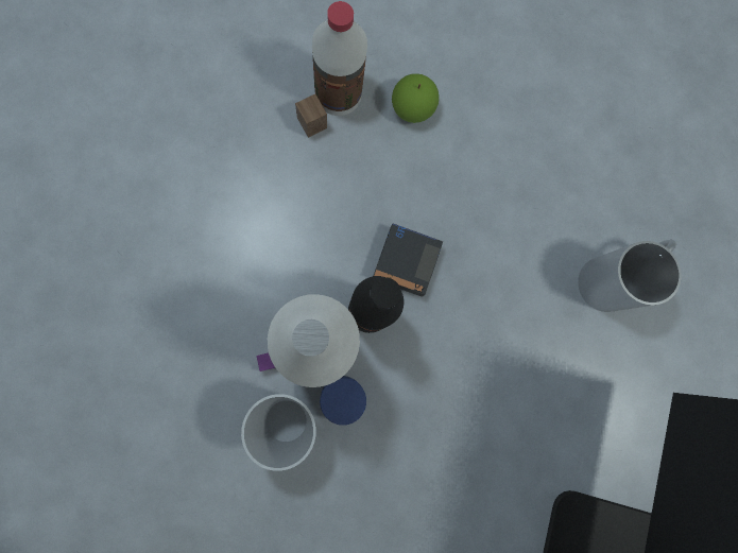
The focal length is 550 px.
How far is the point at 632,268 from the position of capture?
781mm

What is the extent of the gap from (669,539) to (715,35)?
742 mm

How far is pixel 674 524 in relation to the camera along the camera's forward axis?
625 mm

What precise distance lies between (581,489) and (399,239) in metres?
0.42

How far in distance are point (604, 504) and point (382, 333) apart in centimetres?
37.0

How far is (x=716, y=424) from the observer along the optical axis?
23.80 inches

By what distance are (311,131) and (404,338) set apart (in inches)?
12.60

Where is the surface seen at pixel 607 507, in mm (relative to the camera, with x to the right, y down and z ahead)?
(316, 307, 741)

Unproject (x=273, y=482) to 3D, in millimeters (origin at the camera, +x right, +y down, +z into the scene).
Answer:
(-126, 270, 726)

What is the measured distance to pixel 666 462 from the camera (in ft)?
2.19

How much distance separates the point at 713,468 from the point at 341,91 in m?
0.62

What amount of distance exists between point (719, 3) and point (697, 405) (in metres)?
0.65

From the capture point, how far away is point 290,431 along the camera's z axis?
28.83 inches

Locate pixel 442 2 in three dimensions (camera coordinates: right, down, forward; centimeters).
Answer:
(11.2, -42.1, 84.0)

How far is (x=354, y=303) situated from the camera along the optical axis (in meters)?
0.62

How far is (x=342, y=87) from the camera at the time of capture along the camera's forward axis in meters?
0.72

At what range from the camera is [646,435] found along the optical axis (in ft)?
2.52

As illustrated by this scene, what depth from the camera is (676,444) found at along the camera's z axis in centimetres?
65.9
